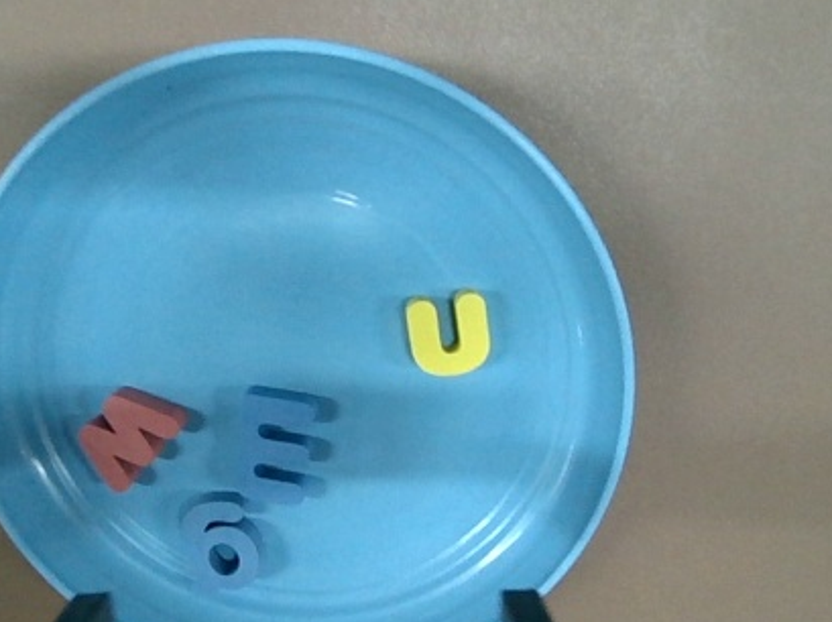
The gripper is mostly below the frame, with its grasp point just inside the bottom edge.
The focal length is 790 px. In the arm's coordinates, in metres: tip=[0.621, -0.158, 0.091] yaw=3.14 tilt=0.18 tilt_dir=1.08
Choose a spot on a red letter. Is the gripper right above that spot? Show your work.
Red letter: pixel (133, 436)
Where the gripper would land: (347, 437)
Offset right in the picture ≈ -0.067 m
Offset up in the picture ≈ 0.002 m
Picture right, in the arm's axes = (cos(yaw), sin(yaw)) = (cos(3.14), sin(3.14)) = (-1.000, 0.002)
Picture up, in the arm's axes = (-sin(yaw), cos(yaw)) = (-0.002, -1.000)
Move = offset right · picture right + offset up · picture up = -0.067 · (-1.000, 0.002) + 0.002 · (-0.002, -1.000) = (0.067, -0.002) m
Target = tip + move = (0.621, -0.158) + (0.067, -0.002) = (0.688, -0.160) m
Length of the move = √(0.067² + (-0.002)²) = 0.067 m
Lined up (within 0.02 m)? 0.067 ≥ 0.02, so no
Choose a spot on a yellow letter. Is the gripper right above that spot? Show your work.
Yellow letter: pixel (448, 360)
Where the gripper would land: (347, 437)
Offset right in the picture ≈ 0.031 m
Offset up in the picture ≈ 0.028 m
Picture right, in the arm's axes = (cos(yaw), sin(yaw)) = (cos(3.14), sin(3.14)) = (-1.000, 0.002)
Picture up, in the arm's axes = (-sin(yaw), cos(yaw)) = (-0.002, -1.000)
Move = offset right · picture right + offset up · picture up = 0.031 · (-1.000, 0.002) + 0.028 · (-0.002, -1.000) = (-0.031, -0.028) m
Target = tip + move = (0.621, -0.158) + (-0.031, -0.028) = (0.590, -0.186) m
Length of the move = √((-0.031)² + (-0.028)²) = 0.042 m
Lined up (within 0.02 m)? 0.042 ≥ 0.02, so no
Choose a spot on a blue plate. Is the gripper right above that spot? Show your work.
Blue plate: pixel (277, 202)
Where the gripper would land: (347, 437)
Offset right in the picture ≈ -0.019 m
Offset up in the picture ≈ 0.074 m
Picture right, in the arm's axes = (cos(yaw), sin(yaw)) = (cos(3.14), sin(3.14)) = (-1.000, 0.002)
Picture up, in the arm's axes = (-sin(yaw), cos(yaw)) = (-0.002, -1.000)
Move = offset right · picture right + offset up · picture up = -0.019 · (-1.000, 0.002) + 0.074 · (-0.002, -1.000) = (0.019, -0.074) m
Target = tip + move = (0.621, -0.158) + (0.019, -0.074) = (0.640, -0.232) m
Length of the move = √(0.019² + (-0.074)²) = 0.076 m
Lined up (within 0.02 m)? 0.076 ≥ 0.02, so no
